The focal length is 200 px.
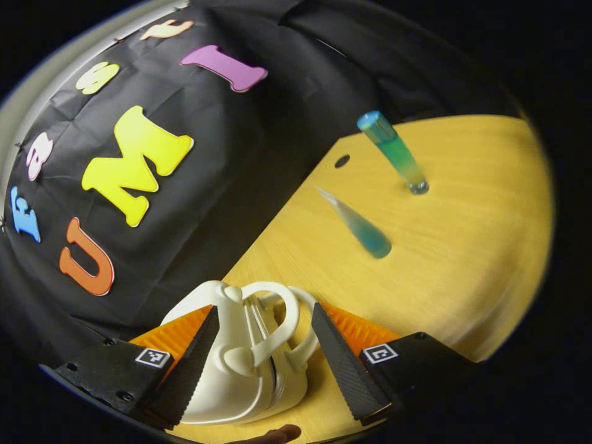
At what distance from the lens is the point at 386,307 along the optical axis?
0.20m

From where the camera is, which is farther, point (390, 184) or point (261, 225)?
point (261, 225)

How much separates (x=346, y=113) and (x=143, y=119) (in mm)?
645

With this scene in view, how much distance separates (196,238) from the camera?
0.51 metres

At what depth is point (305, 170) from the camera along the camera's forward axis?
589 mm

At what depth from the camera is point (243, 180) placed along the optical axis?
1.703 feet

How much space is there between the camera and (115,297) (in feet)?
1.41

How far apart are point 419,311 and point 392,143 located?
220 mm

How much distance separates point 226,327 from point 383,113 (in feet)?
2.55

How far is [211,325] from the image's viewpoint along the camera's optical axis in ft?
0.35

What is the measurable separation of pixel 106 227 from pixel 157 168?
0.29 m

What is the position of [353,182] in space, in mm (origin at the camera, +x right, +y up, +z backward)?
(133, 100, -425)

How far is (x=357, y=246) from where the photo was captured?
0.30m

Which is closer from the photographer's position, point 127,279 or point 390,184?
point 390,184

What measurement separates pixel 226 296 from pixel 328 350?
0.15 metres

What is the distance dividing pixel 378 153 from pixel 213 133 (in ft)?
1.43

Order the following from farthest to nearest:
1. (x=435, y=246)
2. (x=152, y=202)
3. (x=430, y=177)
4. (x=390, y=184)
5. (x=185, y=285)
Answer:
(x=185, y=285), (x=152, y=202), (x=390, y=184), (x=430, y=177), (x=435, y=246)

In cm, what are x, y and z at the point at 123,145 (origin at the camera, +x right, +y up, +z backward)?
(-48.3, 26.2, -35.6)

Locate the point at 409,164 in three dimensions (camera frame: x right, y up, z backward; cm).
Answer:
(15.8, 8.7, -22.5)

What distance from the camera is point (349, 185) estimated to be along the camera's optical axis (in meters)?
0.43

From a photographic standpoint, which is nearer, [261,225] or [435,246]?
[435,246]

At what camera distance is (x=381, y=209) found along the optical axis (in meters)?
0.31

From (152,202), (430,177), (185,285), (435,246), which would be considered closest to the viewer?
(435,246)
